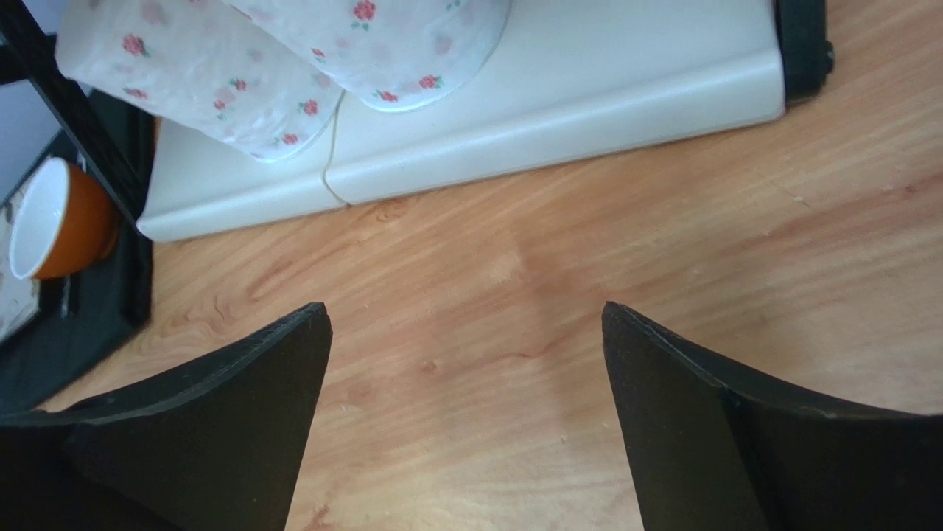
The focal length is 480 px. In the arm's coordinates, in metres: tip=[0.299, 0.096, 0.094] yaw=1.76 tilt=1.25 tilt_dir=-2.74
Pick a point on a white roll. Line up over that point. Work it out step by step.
White roll: pixel (174, 56)
Where the gripper would land: (558, 345)
Error right in the image ≈ -0.138 m
Error up in the image ≈ 0.136 m
Image right, in the arm's axes = (cos(yaw), sin(yaw)) = (cos(1.76), sin(1.76)) = (-0.188, 0.982)
Image up, in the arm's axes = (-sin(yaw), cos(yaw)) = (-0.982, -0.188)
Move = error right · image right + error up · image up = -0.138 · (-0.188, 0.982) + 0.136 · (-0.982, -0.188) = (-0.108, -0.161) m
New position = tip + move = (0.299, 0.096) + (-0.108, -0.161) = (0.191, -0.065) m
Length of the move = √((-0.108)² + (-0.161)²) = 0.194 m
Lined up before the move (within 0.02 m)? 0.194 ≥ 0.02, so no
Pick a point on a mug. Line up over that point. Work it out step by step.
Mug: pixel (63, 237)
Where the gripper would land: (558, 345)
Error right in the image ≈ -0.423 m
Error up in the image ≈ 0.118 m
Image right, in the arm's axes = (cos(yaw), sin(yaw)) = (cos(1.76), sin(1.76)) = (-0.188, 0.982)
Image up, in the arm's axes = (-sin(yaw), cos(yaw)) = (-0.982, -0.188)
Move = error right · image right + error up · image up = -0.423 · (-0.188, 0.982) + 0.118 · (-0.982, -0.188) = (-0.036, -0.438) m
New position = tip + move = (0.299, 0.096) + (-0.036, -0.438) = (0.263, -0.342) m
Length of the move = √((-0.036)² + (-0.438)²) = 0.439 m
Lined up before the move (within 0.02 m)? 0.439 ≥ 0.02, so no
